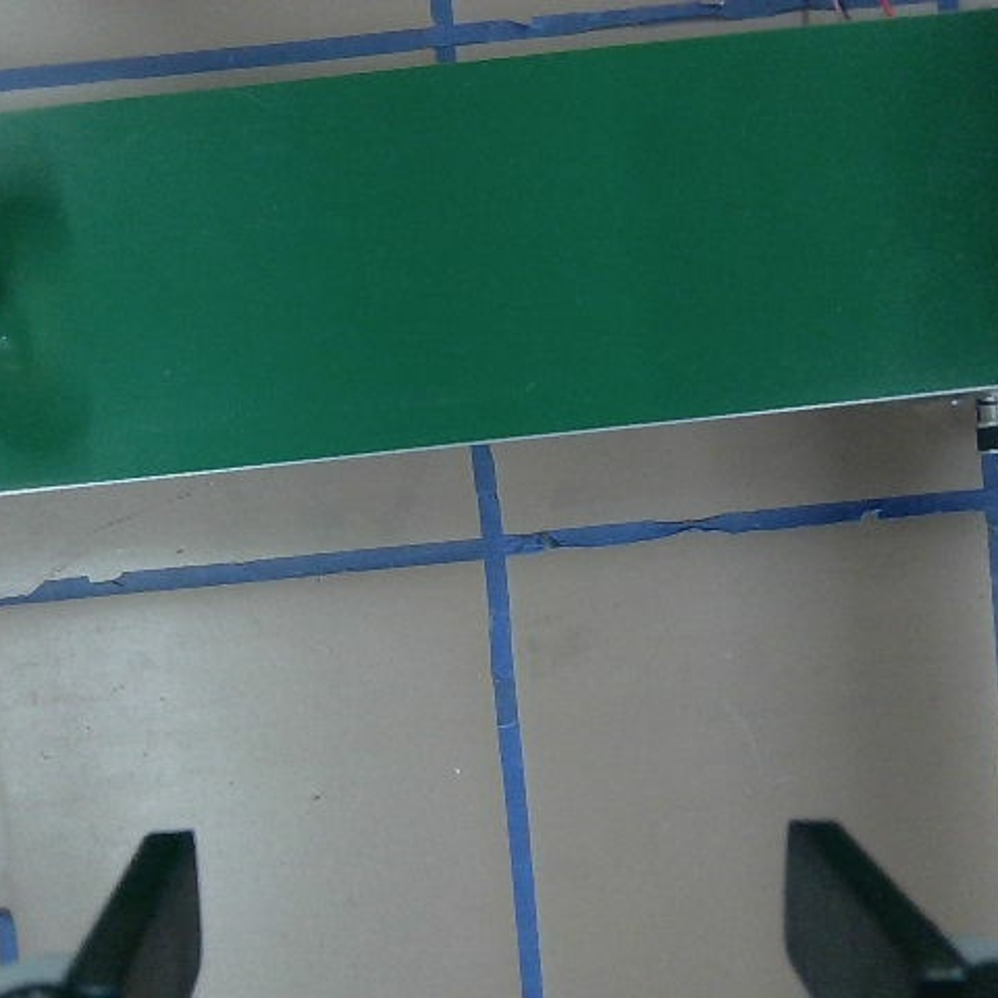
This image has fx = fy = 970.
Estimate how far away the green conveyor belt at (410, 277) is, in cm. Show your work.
True size ≈ 14.7 cm
Edge pixels: (389, 74), (428, 444)
Size in pixels = √((428 − 389)² + (444 − 74)²) = 372 px
Distance = focal length × true size ÷ size in pixels = 970 × 14.7 ÷ 372 = 38.3 cm
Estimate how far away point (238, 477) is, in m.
0.453
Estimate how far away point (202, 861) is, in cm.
45.9
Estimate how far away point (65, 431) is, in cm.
38.2
